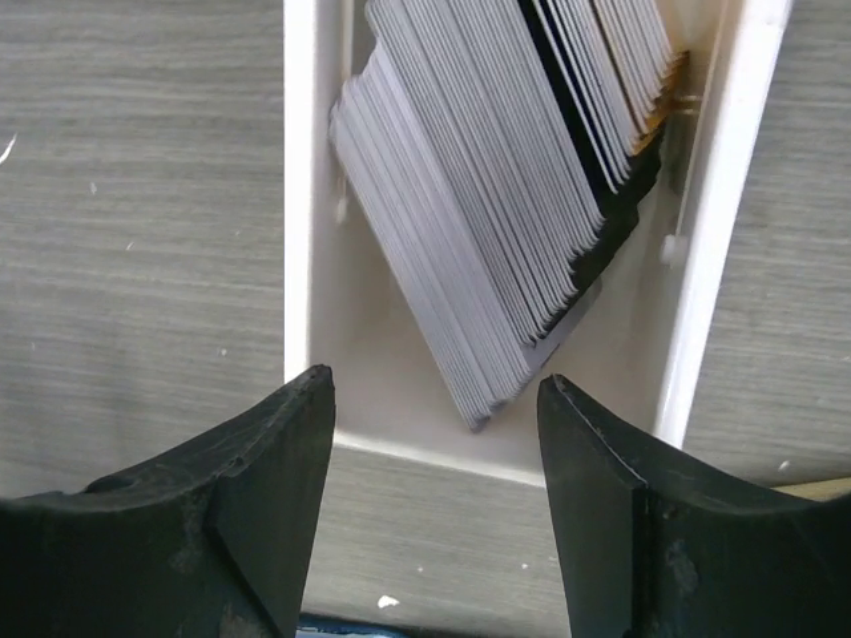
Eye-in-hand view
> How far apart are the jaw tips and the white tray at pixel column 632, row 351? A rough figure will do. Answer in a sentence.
The distance from the fingertips to the white tray at pixel column 632, row 351 is 7 cm.
